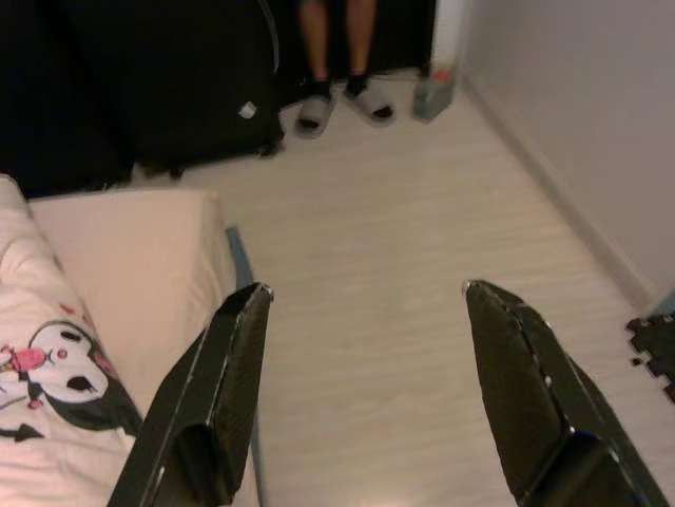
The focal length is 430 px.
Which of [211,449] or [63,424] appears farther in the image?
[63,424]

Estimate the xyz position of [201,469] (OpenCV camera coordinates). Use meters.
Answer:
(-0.024, 0.037, 0.073)

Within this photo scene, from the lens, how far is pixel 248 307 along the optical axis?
0.09 meters

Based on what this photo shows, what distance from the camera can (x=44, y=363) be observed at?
16.73 inches

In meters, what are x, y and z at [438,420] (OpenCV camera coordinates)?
(0.197, 0.344, 0.889)

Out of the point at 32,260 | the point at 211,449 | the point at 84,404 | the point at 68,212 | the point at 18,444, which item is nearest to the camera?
the point at 211,449

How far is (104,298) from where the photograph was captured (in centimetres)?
67.6

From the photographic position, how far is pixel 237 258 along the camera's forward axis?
1.00m

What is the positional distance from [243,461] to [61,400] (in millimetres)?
399

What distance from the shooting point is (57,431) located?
36.1cm

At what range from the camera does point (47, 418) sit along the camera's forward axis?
0.37 metres

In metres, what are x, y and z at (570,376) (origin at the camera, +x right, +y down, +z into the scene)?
(0.040, 0.021, 0.075)

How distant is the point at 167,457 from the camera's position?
0.06 meters

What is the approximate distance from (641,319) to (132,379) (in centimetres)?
107.3

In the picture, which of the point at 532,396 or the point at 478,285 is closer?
the point at 532,396

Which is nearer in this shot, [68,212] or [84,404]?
[84,404]

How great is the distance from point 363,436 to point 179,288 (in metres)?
0.49

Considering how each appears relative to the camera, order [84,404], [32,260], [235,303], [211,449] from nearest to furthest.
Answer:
[211,449], [235,303], [84,404], [32,260]

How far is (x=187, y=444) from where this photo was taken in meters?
0.07

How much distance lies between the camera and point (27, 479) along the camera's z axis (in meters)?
0.31

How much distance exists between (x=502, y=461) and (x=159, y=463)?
6.5cm

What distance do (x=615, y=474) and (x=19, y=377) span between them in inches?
19.11

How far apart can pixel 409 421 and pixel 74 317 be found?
652 mm
